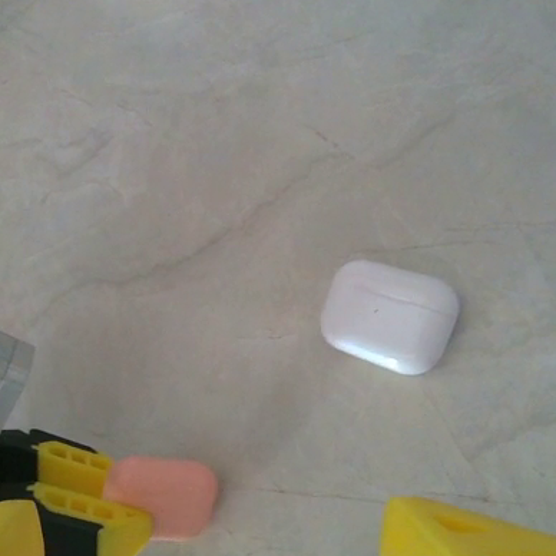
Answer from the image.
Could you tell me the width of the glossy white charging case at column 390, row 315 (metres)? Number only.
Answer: 0.06
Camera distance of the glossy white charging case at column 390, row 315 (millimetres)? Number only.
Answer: 248
